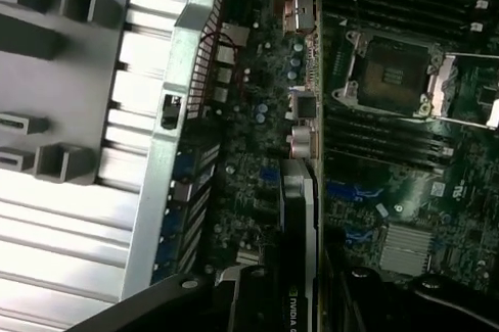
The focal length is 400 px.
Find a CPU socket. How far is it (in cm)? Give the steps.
Location: (393, 69)
Opposite edges: (349, 66), (434, 84)
Span in the image = √((434 − 349)² + (84 − 66)²) = 87 px
Physical span ≈ 8.0 cm
Distance from the camera = focal length × physical span ÷ span in the image = 400 × 8.0 ÷ 87 = 36.8 cm
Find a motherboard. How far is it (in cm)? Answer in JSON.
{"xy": [421, 164], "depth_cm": 37.9}
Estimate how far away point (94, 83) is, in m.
0.40
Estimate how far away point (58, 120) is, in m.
0.40
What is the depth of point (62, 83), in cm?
39.9
